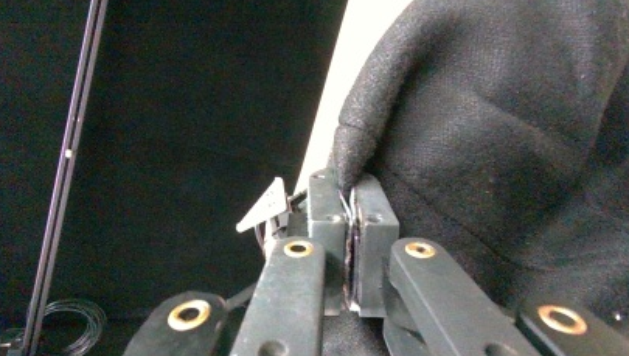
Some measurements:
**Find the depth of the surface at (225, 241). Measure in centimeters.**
135.8

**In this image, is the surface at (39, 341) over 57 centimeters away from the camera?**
Yes.

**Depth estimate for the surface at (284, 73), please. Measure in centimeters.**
121.1

